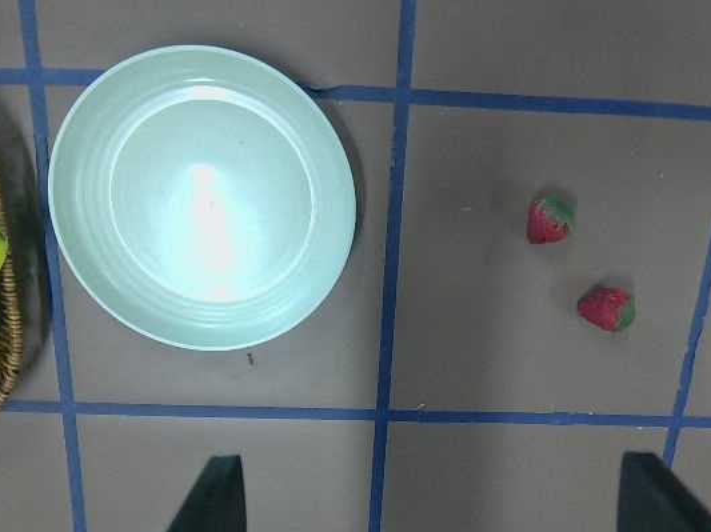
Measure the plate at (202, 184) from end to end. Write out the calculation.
True span ≈ 19.5 cm
Opposite edges: (89, 86), (313, 309)
Span in pixels = √((313 − 89)² + (309 − 86)²) = 316 px
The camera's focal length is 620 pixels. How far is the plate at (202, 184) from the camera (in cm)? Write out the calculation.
Depth = focal length × true span ÷ span in pixels = 620 × 19.5 ÷ 316 = 38.3 cm
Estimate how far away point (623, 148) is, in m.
0.432
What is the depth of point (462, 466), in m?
0.502
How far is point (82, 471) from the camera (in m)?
0.486
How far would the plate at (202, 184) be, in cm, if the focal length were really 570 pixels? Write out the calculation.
Depth = focal length × true span ÷ span in pixels = 570 × 19.5 ÷ 316 = 35.2 cm
